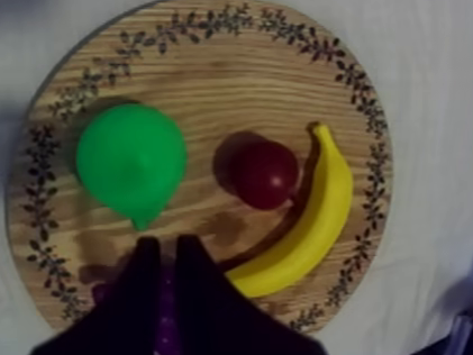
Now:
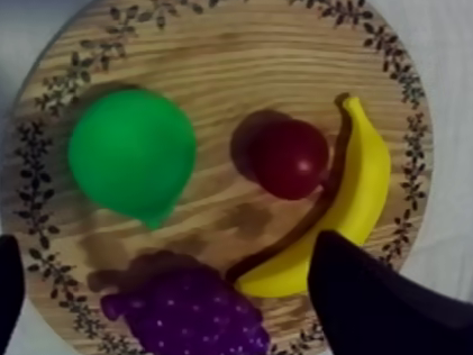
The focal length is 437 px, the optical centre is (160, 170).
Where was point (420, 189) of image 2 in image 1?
[380, 210]
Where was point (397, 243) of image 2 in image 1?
[357, 258]
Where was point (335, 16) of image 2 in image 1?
[312, 53]
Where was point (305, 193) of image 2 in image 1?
[276, 205]
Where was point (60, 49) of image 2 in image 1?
[74, 64]
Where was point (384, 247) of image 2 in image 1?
[345, 261]
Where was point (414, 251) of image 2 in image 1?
[372, 267]
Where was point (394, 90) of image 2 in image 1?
[360, 121]
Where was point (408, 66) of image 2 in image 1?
[373, 101]
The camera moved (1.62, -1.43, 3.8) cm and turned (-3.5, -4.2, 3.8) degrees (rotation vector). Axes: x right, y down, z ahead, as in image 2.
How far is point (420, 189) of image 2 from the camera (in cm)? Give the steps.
Same point in image 1: (380, 210)
Lens distortion: too large to triangulate
Depth by eye ~ 31.4 cm
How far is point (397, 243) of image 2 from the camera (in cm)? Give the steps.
Same point in image 1: (357, 258)
Lens distortion: too large to triangulate
Depth by eye ~ 32.4 cm
